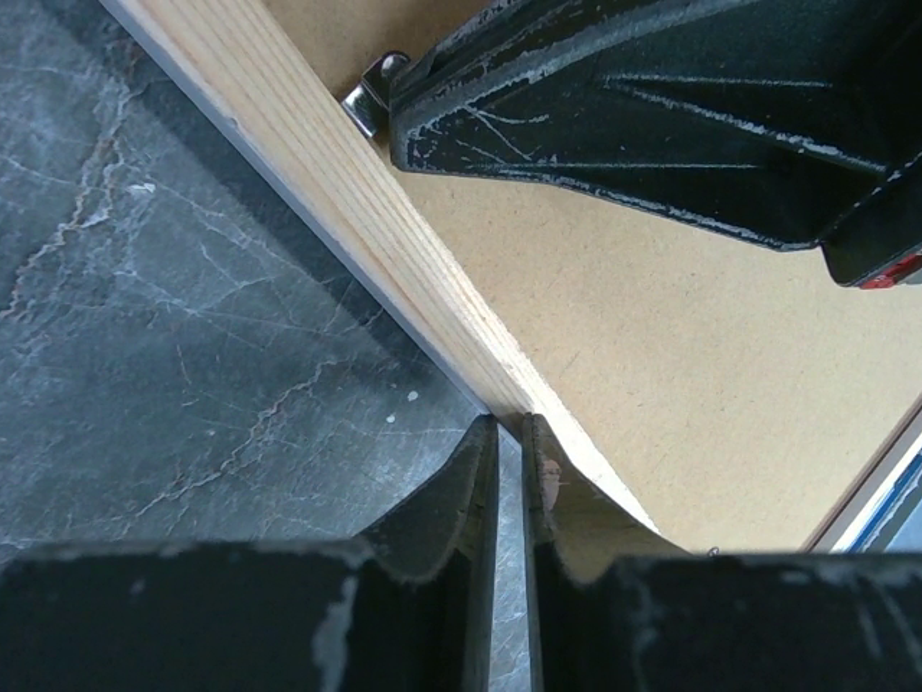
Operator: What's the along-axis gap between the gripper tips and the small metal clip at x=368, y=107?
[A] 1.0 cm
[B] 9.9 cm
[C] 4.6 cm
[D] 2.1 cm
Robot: D
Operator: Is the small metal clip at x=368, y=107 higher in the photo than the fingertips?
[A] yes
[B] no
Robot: A
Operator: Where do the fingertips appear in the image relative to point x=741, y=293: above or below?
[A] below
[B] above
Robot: A
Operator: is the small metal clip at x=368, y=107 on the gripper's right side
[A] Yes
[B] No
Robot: B
